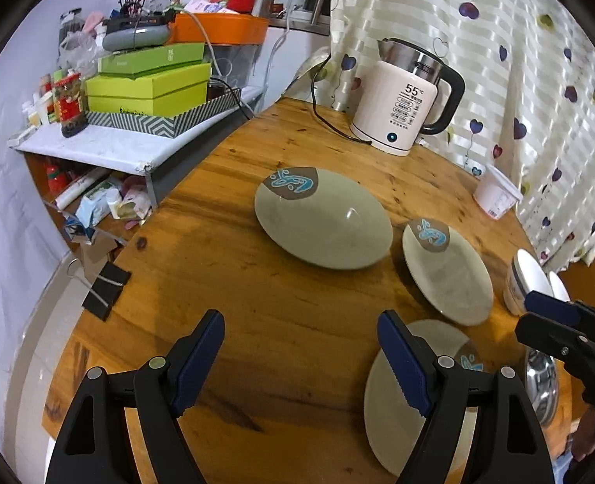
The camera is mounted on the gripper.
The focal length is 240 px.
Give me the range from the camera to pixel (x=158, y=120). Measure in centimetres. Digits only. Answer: 29.7
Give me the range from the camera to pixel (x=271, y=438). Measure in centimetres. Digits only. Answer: 11.8
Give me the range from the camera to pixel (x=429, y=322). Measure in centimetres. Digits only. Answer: 18.7
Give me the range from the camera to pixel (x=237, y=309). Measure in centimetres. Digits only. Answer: 17.6
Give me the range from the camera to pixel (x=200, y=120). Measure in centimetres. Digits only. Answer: 36.3
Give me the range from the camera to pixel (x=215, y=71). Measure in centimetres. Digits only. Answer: 41.6
